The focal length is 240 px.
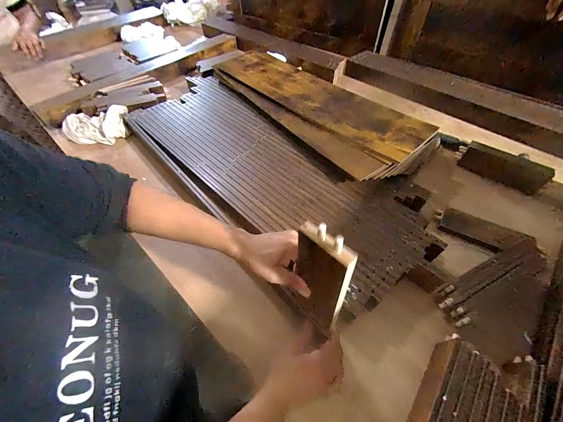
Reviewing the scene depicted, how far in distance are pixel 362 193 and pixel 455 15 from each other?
676mm

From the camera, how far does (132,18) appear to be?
4.251 ft

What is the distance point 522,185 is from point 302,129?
562 mm

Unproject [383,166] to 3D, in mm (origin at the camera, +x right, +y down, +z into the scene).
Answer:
(223, -97, 516)

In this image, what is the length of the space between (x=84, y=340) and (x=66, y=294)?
4.1cm

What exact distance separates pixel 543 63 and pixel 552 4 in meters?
0.146

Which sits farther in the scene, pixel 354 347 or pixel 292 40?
pixel 292 40

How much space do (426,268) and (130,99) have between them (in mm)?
999

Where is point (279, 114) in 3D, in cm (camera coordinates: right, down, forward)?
(-0.5, -27.8, 68.3)

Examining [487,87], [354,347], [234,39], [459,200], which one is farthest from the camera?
[234,39]

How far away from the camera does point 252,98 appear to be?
74.7cm

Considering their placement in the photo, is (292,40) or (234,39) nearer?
(234,39)

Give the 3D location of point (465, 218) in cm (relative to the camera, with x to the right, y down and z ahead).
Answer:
(40.5, 1.5, 52.1)

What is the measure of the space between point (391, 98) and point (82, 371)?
3.434 ft

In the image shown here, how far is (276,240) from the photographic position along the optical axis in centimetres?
31.2

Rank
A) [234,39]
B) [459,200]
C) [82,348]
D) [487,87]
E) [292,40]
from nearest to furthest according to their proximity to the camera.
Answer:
1. [82,348]
2. [459,200]
3. [487,87]
4. [234,39]
5. [292,40]

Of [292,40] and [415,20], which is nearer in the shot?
[415,20]

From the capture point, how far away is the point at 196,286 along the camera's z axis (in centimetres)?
46.7

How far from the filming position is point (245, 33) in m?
1.307

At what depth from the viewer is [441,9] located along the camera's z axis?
726 mm

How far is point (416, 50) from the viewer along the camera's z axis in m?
0.843

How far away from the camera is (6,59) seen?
1.013 metres

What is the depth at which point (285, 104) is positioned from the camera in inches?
27.85
